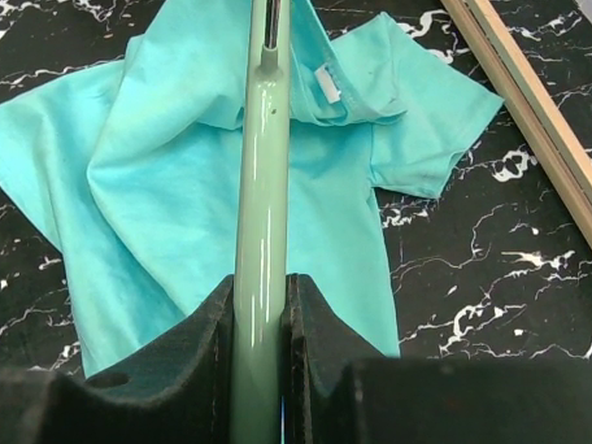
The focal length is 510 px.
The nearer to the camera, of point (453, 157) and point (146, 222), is point (146, 222).
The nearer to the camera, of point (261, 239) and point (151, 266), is point (261, 239).
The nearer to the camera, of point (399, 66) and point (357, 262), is point (357, 262).
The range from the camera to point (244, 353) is 0.110 metres.
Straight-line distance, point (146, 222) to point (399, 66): 0.274 metres.
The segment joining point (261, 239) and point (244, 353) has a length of 0.026 metres.
